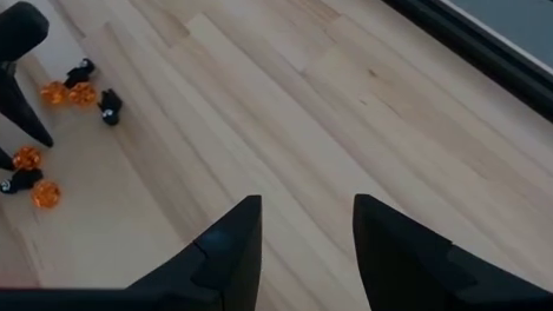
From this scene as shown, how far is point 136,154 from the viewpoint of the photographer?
336mm

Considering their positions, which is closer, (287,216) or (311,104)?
(287,216)

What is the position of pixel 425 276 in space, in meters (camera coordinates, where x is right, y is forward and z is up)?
(0.025, 0.066, -0.021)

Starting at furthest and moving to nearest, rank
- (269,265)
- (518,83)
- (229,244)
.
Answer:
(518,83) > (269,265) > (229,244)

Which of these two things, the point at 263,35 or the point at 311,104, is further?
the point at 263,35

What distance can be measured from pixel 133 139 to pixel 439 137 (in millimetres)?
259

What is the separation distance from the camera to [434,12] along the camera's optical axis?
0.34 meters

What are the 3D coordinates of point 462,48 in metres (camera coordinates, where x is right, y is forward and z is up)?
(0.160, 0.330, 0.092)

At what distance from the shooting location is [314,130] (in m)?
0.32

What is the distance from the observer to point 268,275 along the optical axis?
11.12 inches

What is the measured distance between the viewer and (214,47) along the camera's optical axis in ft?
1.22

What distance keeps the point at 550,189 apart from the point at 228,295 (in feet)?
0.98

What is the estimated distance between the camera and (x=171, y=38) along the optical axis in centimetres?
38.3

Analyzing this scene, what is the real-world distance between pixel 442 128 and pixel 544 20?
1359 mm

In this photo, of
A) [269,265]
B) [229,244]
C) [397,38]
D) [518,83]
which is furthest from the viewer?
[397,38]

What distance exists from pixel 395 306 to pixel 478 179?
245 millimetres

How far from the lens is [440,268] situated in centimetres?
6.7

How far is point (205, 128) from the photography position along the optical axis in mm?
337

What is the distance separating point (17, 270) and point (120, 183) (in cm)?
10.6

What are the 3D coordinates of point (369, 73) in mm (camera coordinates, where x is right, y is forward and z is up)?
(81, 338, 72)

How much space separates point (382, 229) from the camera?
8.4 cm

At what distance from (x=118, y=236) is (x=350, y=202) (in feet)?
0.61

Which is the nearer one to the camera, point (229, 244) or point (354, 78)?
point (229, 244)
